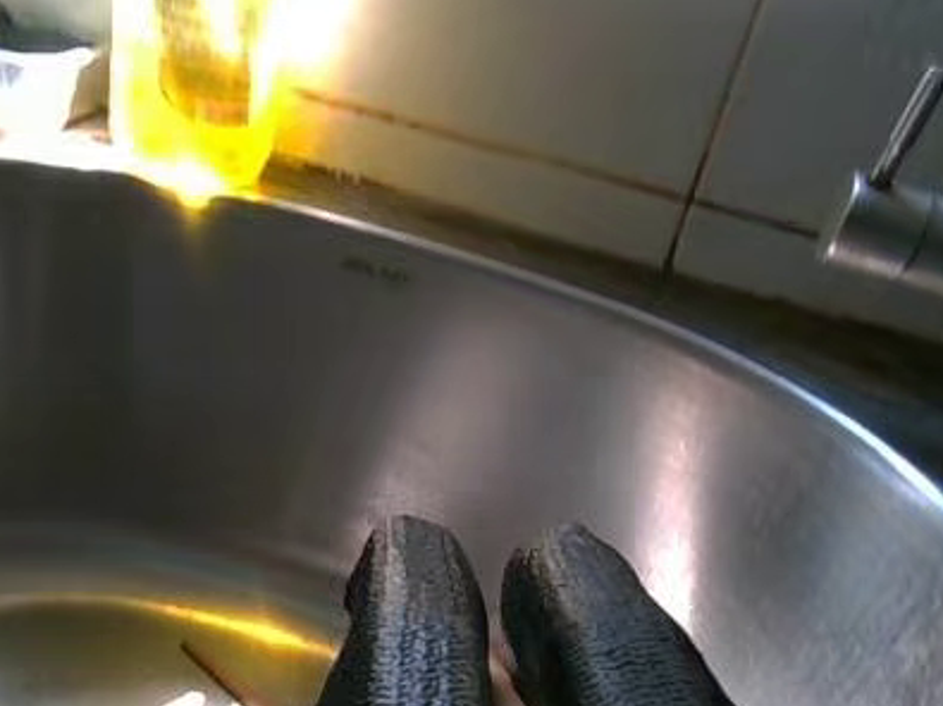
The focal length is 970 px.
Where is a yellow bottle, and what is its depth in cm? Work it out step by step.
Position in the image: (196, 75)
Edges: (113, 57), (280, 57)
Size in the image = 280 - 113 = 167 px
Actual size ~ 7.0 cm
Distance from the camera = focal length * actual size / size in the image = 970 * 7.0 / 167 = 40.7 cm
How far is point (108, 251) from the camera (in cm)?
42.1
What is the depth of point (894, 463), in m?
0.322
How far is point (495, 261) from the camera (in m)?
0.414
